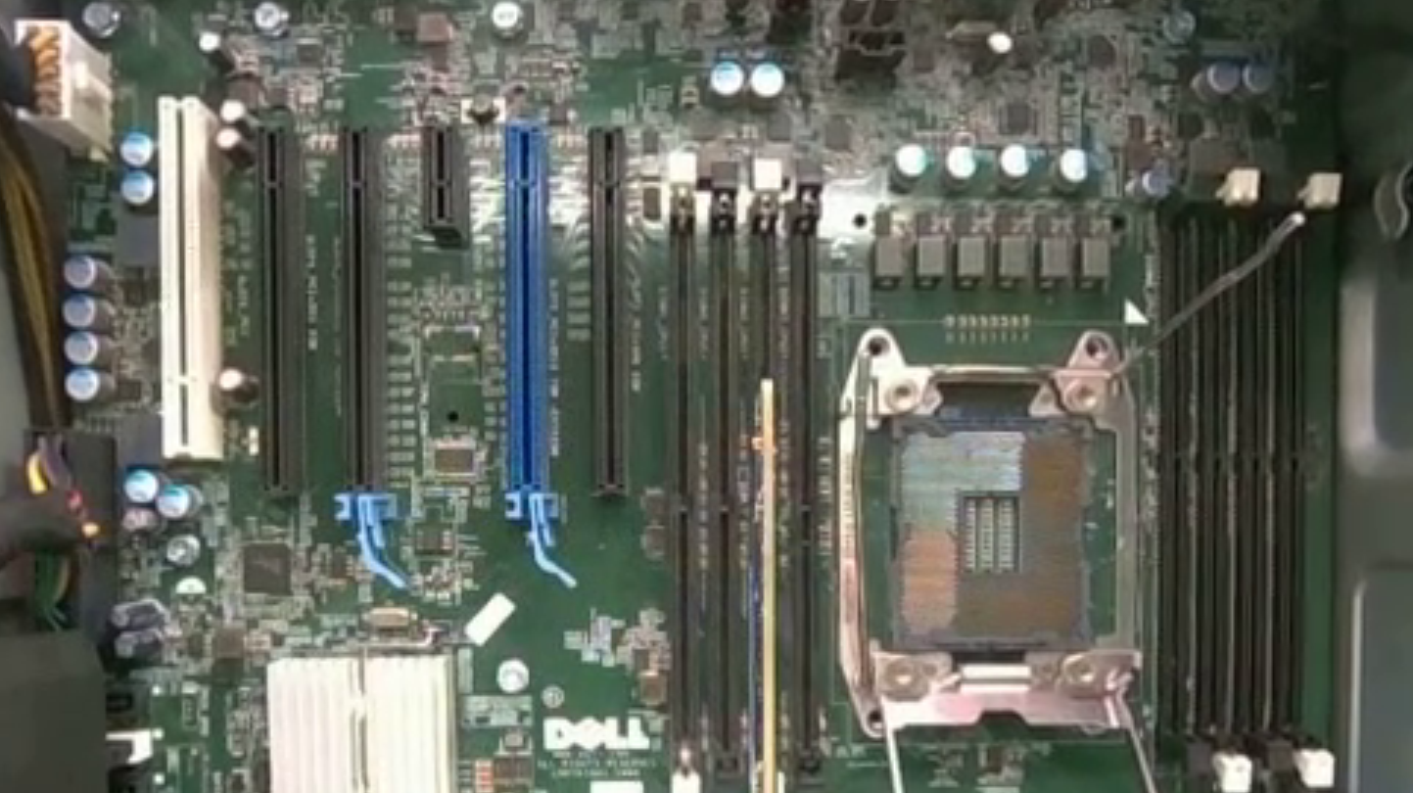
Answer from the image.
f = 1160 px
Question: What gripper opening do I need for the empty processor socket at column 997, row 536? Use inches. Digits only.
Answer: 3.0

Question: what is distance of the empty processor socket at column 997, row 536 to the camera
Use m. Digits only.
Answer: 0.294

